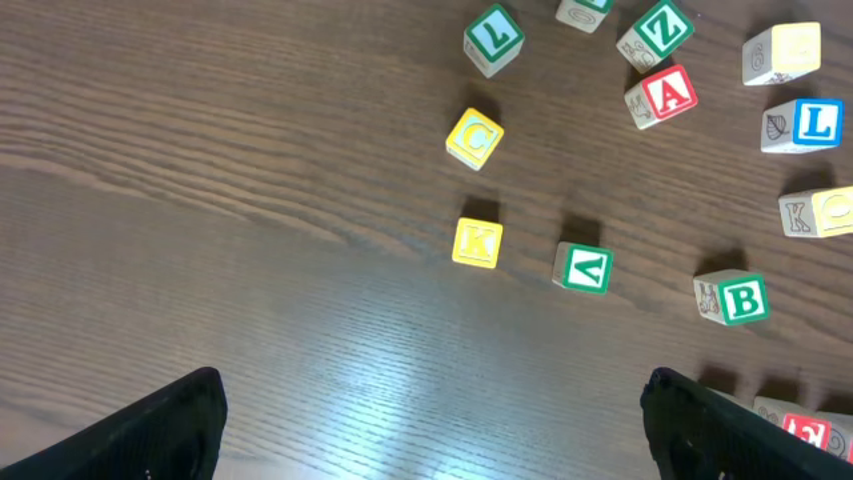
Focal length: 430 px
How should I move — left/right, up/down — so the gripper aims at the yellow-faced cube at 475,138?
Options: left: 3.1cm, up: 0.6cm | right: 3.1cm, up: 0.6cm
right: 3.1cm, up: 0.6cm
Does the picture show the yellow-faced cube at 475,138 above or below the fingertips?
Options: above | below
above
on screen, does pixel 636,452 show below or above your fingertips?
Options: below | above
below
